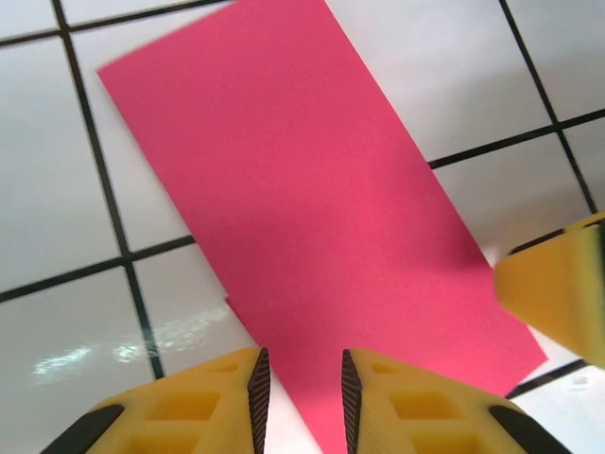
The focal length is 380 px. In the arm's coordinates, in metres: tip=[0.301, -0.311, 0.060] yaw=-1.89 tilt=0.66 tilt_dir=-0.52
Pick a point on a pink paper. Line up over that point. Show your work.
Pink paper: pixel (337, 245)
Where the gripper would land: (284, 342)
Offset right in the picture: about 0.021 m
Offset up in the picture: about 0.039 m
Picture right, in the arm's axes = (cos(yaw), sin(yaw)) = (cos(-1.89), sin(-1.89)) = (-0.314, -0.949)
Picture up, in the arm's axes = (-sin(yaw), cos(yaw)) = (0.949, -0.314)
Move = offset right * picture right + offset up * picture up = 0.021 * (-0.314, -0.949) + 0.039 * (0.949, -0.314) = (0.030, -0.032) m
Target = tip + move = (0.301, -0.311) + (0.030, -0.032) = (0.331, -0.343) m
Length of the move = sqrt(0.030^2 + (-0.032)^2) = 0.044 m
Lined up to begin with (within 0.02 m)? 0.044 >= 0.02, so no
